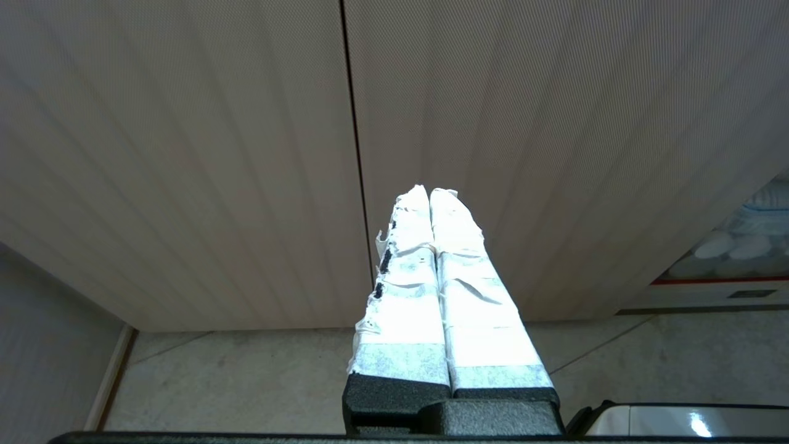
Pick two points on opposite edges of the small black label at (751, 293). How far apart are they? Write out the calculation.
Real size ≈ 6.7 cm
Opposite edges: (731, 294), (772, 293)
Apparent size = √((772 − 731)² + (294 − 293)²) = 41 px
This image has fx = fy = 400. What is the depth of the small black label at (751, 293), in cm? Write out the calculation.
Depth = focal length × real size / apparent size = 400 × 6.7 / 41 = 65.4 cm
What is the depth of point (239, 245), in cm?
45.8
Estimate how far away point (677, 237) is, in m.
0.475
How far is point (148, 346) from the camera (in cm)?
70.5
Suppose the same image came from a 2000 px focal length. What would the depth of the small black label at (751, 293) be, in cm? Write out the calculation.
Depth = focal length × real size / apparent size = 2000 × 6.7 / 41 = 326.8 cm
